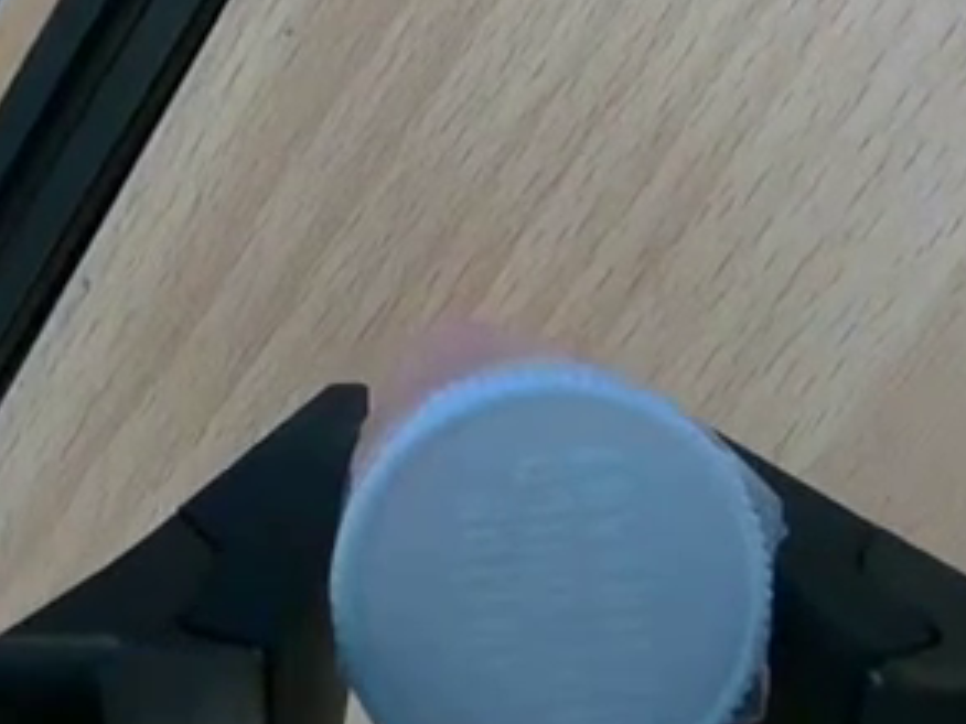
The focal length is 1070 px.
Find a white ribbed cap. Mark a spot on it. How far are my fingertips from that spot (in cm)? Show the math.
Where the fingertips would meet: pixel (496, 442), depth ≈ 11.0 cm
White ribbed cap: pixel (560, 523), depth ≈ 6.1 cm
Ahead = object depth − fingertip depth = 6.1 − 11.0 = -4.9 cm
Right of the fingertips ≈ -0.1 cm
Down from the fingertips ≈ -0.4 cm
Distance = √(ahead² + right² + down²) = √((-4.9)² + (-0.1)² + (-0.4)²) = 4.9 cm
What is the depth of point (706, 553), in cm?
6.1
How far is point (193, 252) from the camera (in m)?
0.141
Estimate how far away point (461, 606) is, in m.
0.061
